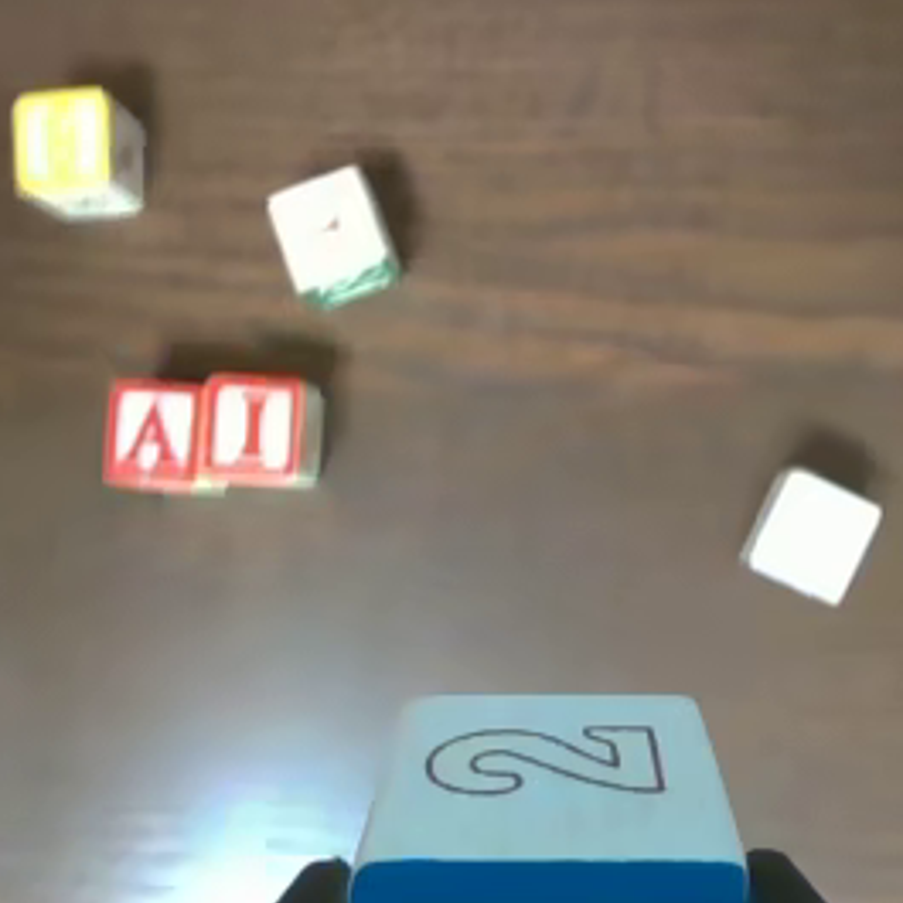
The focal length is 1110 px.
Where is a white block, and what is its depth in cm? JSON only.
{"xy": [816, 526], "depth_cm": 32.9}
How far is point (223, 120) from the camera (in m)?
0.37
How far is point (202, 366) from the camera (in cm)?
37.0
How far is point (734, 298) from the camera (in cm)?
36.2
